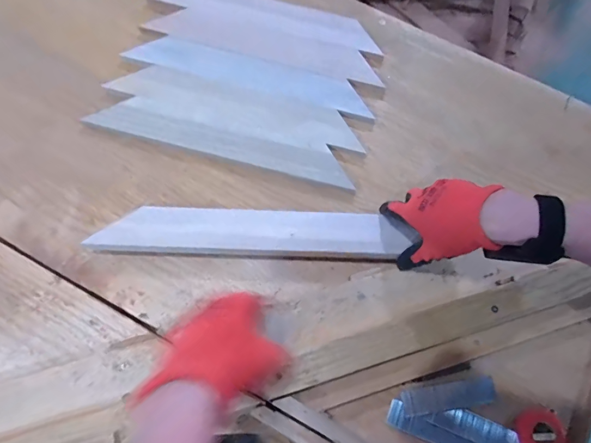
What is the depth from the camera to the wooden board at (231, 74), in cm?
56.9
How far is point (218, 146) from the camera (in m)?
0.532
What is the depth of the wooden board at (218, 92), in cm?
55.6
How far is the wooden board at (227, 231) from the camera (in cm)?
49.3
